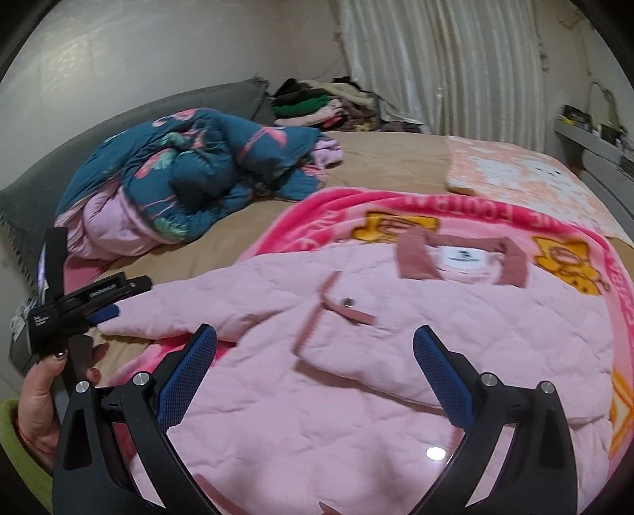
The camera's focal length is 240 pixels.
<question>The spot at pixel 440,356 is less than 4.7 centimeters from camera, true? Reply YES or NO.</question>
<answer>NO</answer>
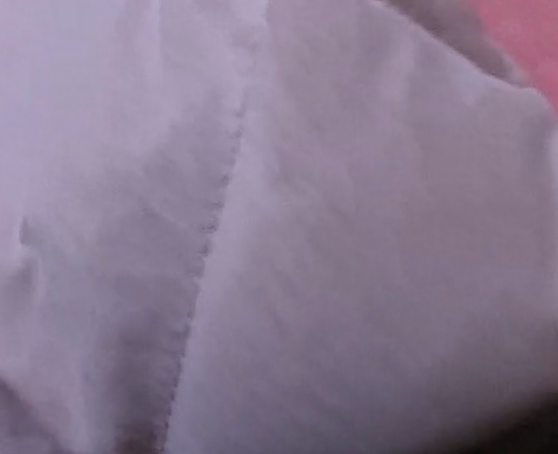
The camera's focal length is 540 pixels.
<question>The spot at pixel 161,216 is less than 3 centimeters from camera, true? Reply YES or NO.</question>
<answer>NO</answer>
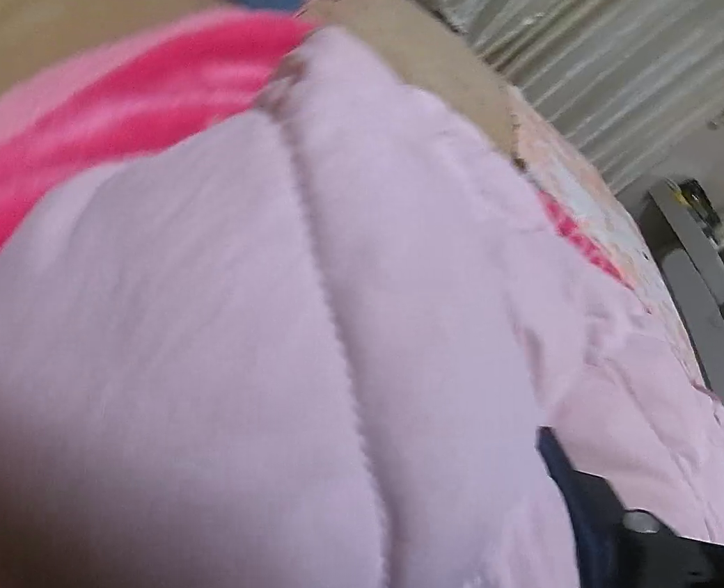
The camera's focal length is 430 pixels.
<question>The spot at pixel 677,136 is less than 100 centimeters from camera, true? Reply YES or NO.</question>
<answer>NO</answer>
